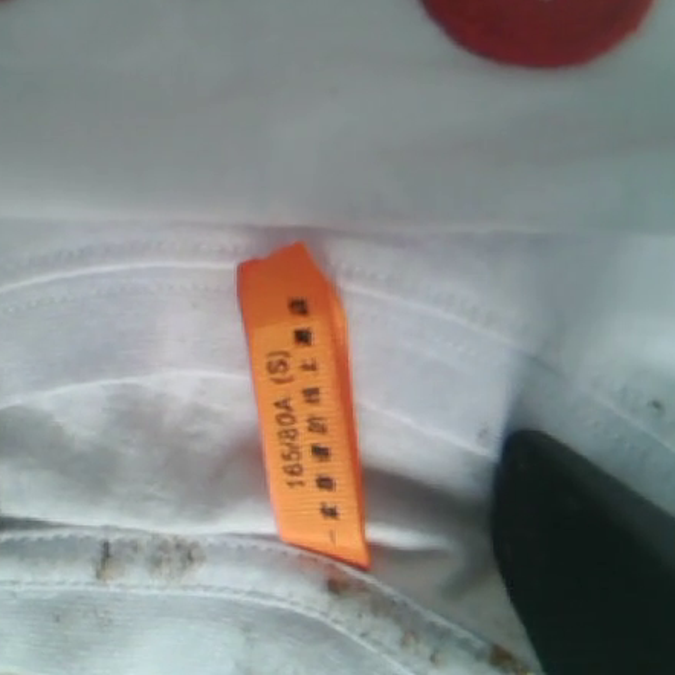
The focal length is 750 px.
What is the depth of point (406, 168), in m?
0.11
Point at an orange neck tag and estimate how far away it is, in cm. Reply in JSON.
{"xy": [304, 400], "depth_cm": 10.6}
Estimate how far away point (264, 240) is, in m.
0.11
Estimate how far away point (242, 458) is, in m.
0.12
